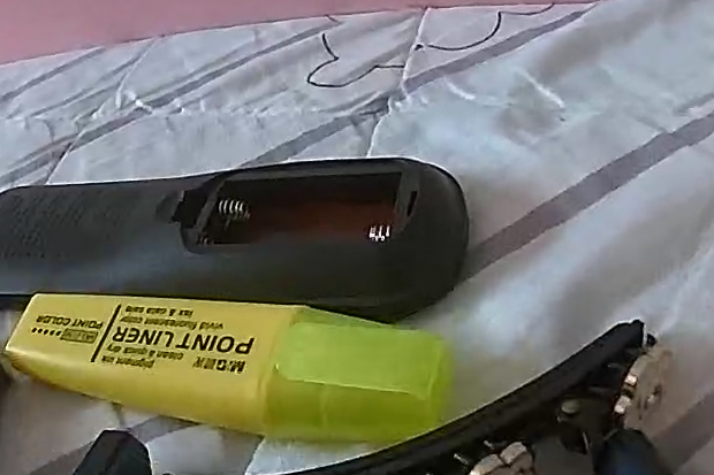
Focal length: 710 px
From this view, does the green cap at x=344, y=376 appear wider than 4 centimetres?
Nope.
Is it left or right that the yellow highlighter at x=242, y=366 needs to move in order to be horizontally centred in the image?
right
Which 3D move takes the yellow highlighter at x=242, y=366 to the green cap at x=344, y=376, stated as camera left/right, up/down and forward/back distances? (Unit: centimetres) Count left and up and forward as positive.
-1.9, -0.1, -0.6
